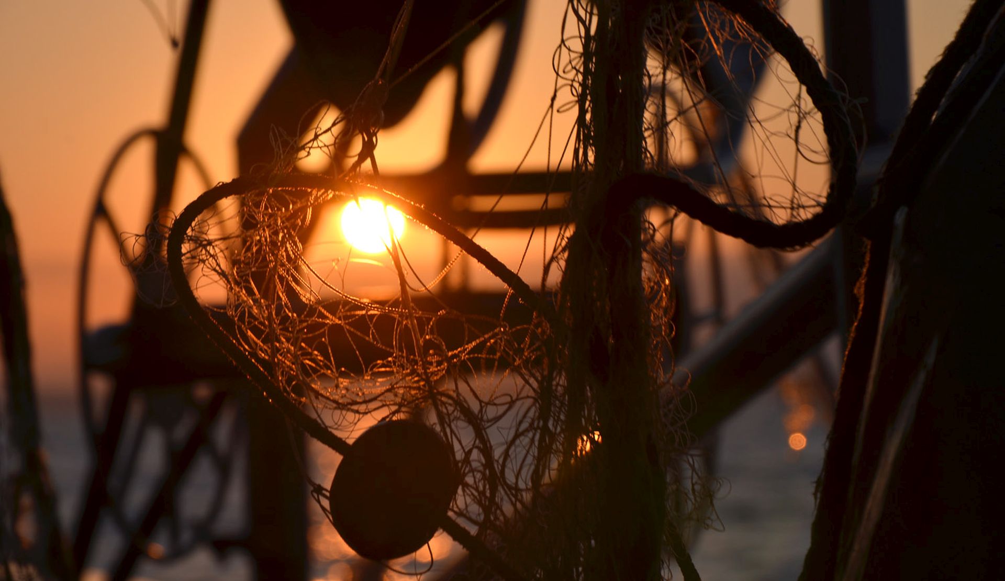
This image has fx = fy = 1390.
A string stretched from the round net float at (x=393, y=490) to pixel (x=952, y=485) would measure 40.1 centimeters.
A string stretched from pixel (x=690, y=483) to pixel (x=895, y=235) would measure 30.1 centimeters.
The round net float lies at roughly 105.0 centimeters from the camera.
Comparing how far pixel (x=690, y=483) and pixel (x=895, y=235) are from the camera, the nearer is pixel (x=895, y=235).
The camera is separated from pixel (x=952, y=485) by 94.4 centimeters.
Pixel (x=351, y=457) sits 106.2 centimeters from the camera.
